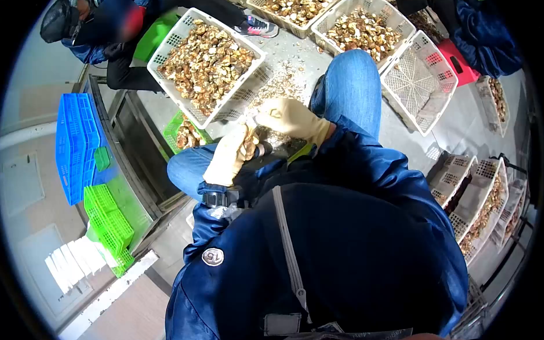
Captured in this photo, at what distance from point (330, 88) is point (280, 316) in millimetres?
444

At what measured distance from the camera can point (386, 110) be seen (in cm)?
73.5

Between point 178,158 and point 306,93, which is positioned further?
point 306,93

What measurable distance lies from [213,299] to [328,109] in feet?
1.484

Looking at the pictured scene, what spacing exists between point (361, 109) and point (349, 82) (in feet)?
0.209

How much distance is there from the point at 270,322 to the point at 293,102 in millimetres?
337

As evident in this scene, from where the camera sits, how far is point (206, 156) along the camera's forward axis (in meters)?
0.516

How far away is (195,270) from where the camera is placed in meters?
0.188

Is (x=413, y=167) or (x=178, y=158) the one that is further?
(x=413, y=167)

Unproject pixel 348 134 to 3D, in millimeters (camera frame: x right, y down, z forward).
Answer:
(143, -65, 308)

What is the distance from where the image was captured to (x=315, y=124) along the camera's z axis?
1.023ft

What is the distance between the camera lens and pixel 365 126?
1.171ft

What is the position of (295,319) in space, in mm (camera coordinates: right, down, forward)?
(21, 126, 109)

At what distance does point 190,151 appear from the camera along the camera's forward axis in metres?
0.517

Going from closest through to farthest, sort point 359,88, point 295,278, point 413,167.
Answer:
point 295,278 < point 359,88 < point 413,167

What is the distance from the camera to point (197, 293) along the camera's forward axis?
0.519 ft

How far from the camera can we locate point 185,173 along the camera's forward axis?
48.3cm

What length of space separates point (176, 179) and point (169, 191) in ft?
2.433

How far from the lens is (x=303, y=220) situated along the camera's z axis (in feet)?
0.624

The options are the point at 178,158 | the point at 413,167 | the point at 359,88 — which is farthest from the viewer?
the point at 413,167

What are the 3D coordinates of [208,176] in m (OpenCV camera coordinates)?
(-0.140, 0.015, 0.375)

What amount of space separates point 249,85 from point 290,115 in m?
0.434
